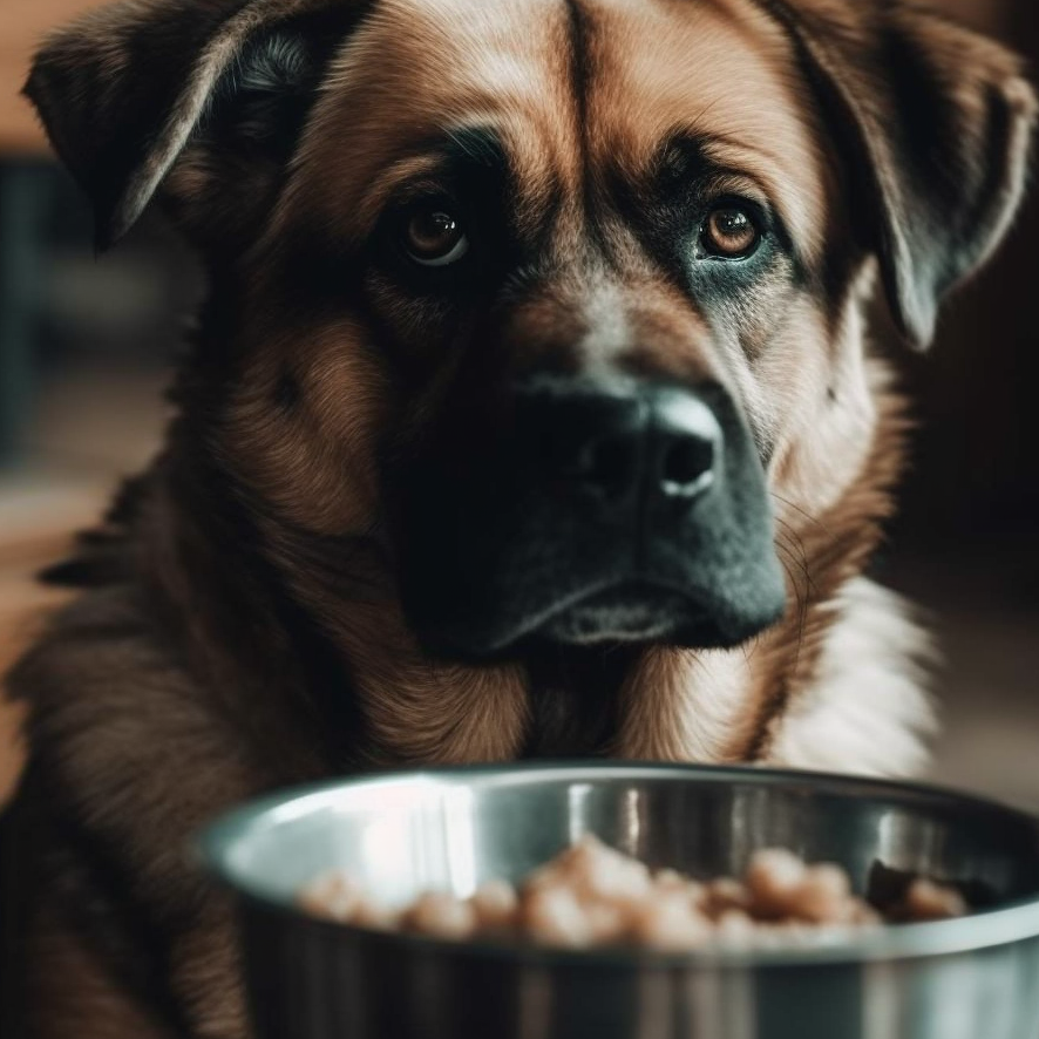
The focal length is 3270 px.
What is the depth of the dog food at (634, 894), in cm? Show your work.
Edges: (319, 882), (966, 907)
Actual size ≈ 13.4 cm
Size in the image = sqrt((966 - 319)^2 + (907 - 882)^2) = 647 px
Depth = focal length * actual size / size in the image = 3270 * 13.4 / 647 = 67.7 cm
